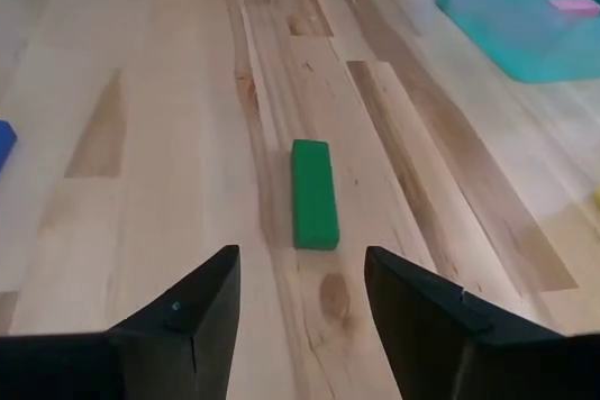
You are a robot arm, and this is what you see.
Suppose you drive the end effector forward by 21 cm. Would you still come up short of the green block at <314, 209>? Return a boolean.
false
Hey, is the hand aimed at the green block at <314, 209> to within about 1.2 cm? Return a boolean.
false
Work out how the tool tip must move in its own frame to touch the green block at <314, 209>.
0.9 cm to the right, 2.3 cm down and 9.8 cm forward
